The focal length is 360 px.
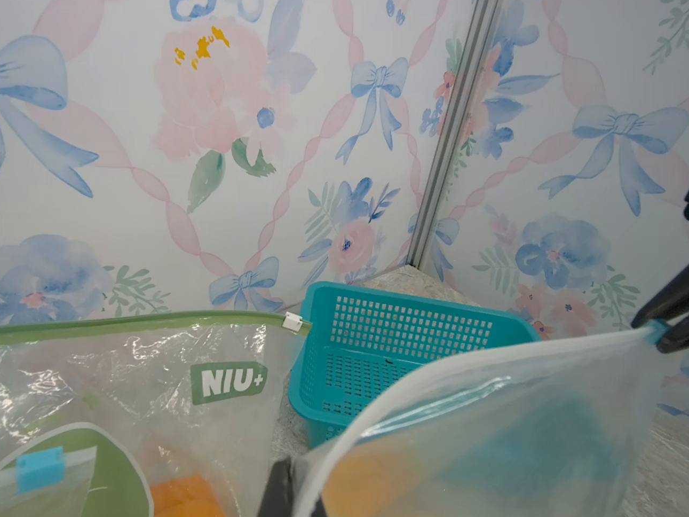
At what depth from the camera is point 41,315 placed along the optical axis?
39.2 centimetres

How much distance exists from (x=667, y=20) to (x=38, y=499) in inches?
34.15

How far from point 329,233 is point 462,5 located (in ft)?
1.54

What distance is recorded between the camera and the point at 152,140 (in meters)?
0.42

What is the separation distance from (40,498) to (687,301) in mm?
285

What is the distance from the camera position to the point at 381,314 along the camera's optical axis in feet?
2.02

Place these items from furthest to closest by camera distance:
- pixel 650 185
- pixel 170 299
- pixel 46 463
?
pixel 650 185
pixel 170 299
pixel 46 463

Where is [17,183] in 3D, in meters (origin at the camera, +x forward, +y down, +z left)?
(0.333, -0.074, 0.343)

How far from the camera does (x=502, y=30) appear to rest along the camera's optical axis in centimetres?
76.2

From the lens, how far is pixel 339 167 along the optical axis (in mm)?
675

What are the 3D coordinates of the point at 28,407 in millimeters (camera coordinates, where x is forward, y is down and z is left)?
(176, 79, 179)

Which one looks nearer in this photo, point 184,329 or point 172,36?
point 184,329

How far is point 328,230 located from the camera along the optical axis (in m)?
0.72

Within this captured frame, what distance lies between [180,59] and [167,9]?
0.05 m

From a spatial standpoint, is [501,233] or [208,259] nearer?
[208,259]

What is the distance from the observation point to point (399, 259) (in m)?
0.95

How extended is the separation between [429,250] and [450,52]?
416 millimetres

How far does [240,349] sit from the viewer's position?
25.9cm

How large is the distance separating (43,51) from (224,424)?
37.2 cm

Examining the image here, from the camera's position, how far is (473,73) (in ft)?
2.60

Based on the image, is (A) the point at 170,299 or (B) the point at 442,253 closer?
(A) the point at 170,299

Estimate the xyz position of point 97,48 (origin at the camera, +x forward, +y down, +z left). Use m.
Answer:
(0.346, -0.205, 0.258)

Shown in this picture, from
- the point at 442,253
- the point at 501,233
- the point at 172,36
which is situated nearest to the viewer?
the point at 172,36
